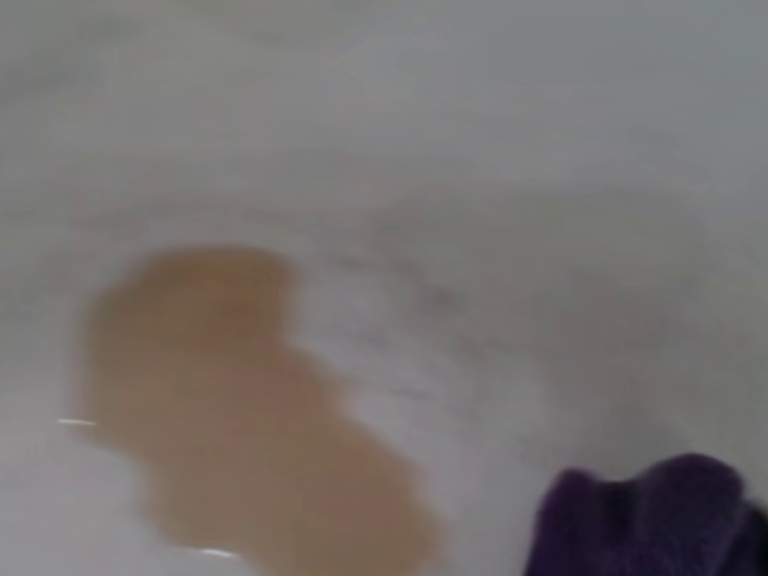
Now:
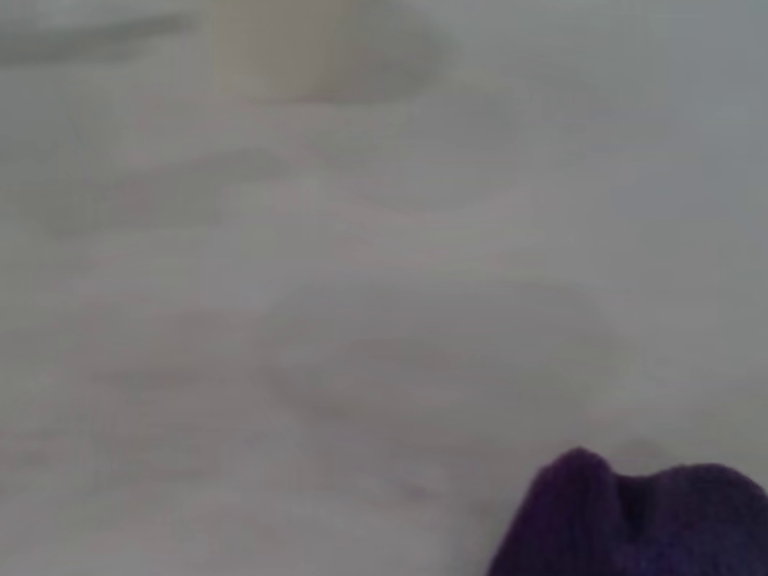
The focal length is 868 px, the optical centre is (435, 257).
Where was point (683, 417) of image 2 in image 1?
[545, 162]
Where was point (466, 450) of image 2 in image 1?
[362, 221]
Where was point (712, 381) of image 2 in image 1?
[570, 129]
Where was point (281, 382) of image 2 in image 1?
[205, 199]
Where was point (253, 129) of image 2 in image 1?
[157, 4]
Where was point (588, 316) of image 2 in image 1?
[462, 99]
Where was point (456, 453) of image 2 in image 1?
[354, 225]
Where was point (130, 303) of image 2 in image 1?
[75, 163]
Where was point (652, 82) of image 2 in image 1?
out of view
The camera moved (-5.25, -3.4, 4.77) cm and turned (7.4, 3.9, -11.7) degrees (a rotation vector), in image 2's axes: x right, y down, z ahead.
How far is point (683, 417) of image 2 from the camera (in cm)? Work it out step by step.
Match in image 1: (545, 162)
Lens distortion: small
Without the rotation = (545, 162) rotated by (-7.4, -3.9, 11.7) degrees = (491, 292)
Parallax in x = 491 - 683 = -192 px
Pixels from centre = 491 - 435 = 56 px
Depth = (focal length × move right - pixels from centre × move ahead) / parallax = (868 × (-5.25) - 56 × 4.77) / (-192) = (-4557 - 267.12) / (-192) = -4824.12 / (-192) = 25.1 cm
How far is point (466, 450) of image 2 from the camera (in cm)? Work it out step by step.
Match in image 1: (362, 221)
Lens distortion: small
Without the rotation = (362, 221) rotated by (-7.4, -3.9, 11.7) degrees = (300, 312)
Parallax in x = 300 - 466 = -166 px
Pixels from centre = 300 - 435 = -135 px
Depth = (focal length × move right - pixels from centre × move ahead) / parallax = (868 × (-5.25) - (-135) × 4.77) / (-166) = (-4557 - (-643.95)) / (-166) = -3913.05 / (-166) = 23.6 cm
